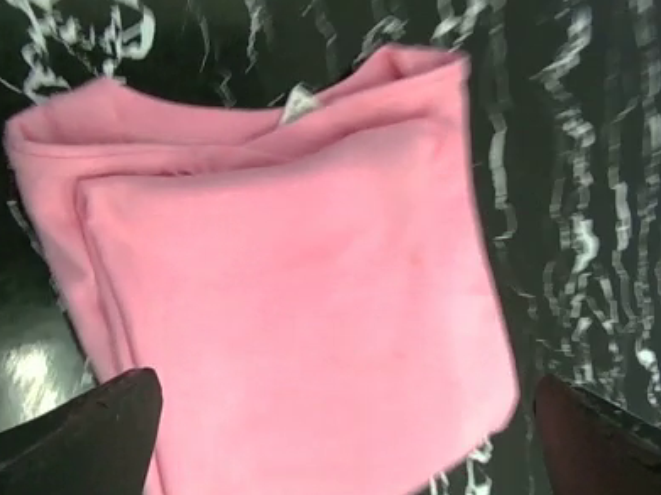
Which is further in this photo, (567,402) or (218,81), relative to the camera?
(218,81)

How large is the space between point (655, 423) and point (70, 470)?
22.67 inches

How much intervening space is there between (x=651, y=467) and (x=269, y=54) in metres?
0.276

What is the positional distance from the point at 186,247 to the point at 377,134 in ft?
0.380

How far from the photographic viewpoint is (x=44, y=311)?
0.267m

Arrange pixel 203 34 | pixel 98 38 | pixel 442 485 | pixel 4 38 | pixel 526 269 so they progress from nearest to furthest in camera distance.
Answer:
pixel 4 38, pixel 98 38, pixel 203 34, pixel 442 485, pixel 526 269

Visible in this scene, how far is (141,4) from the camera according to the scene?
0.945 feet

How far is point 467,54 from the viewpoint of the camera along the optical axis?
1.324ft

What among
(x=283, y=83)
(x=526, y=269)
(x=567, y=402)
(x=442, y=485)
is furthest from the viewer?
(x=526, y=269)

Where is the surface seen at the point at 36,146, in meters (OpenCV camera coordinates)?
(-0.105, -0.036, 0.242)

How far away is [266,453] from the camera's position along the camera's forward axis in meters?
0.295

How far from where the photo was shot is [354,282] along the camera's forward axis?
1.041 feet

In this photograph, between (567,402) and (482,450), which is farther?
(482,450)

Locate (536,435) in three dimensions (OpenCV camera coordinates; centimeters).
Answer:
(14.9, 13.5, 46.0)

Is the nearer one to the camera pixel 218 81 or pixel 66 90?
pixel 66 90

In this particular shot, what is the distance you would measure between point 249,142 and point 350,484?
172mm

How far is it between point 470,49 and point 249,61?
0.502 ft

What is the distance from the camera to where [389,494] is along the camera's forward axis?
0.333 m

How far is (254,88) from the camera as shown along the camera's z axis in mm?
320

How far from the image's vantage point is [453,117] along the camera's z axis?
0.368 meters

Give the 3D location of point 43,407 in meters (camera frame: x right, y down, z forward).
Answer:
(-0.117, 0.066, 0.267)

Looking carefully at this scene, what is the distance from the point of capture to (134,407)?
0.129m

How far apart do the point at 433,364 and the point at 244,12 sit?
0.198 meters
